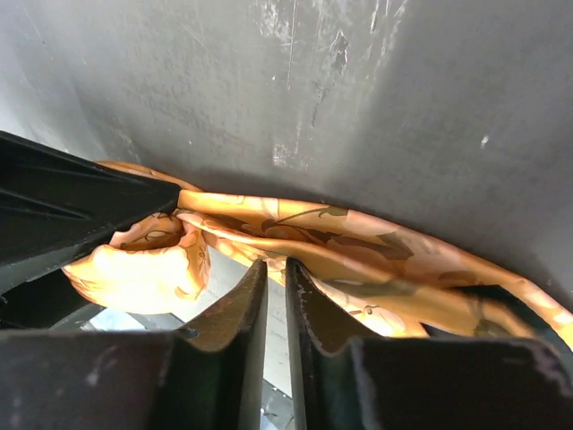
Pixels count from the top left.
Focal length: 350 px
the surface at (162, 138) z distance from camera:
0.144 m
3D distance between the surface at (239, 313) and the surface at (368, 176):
0.051 m
distance the surface at (362, 56) to the surface at (431, 213):
0.045 m
the surface at (431, 213) distance from viewpoint:
0.094 m
depth of the surface at (368, 176):
0.098 m
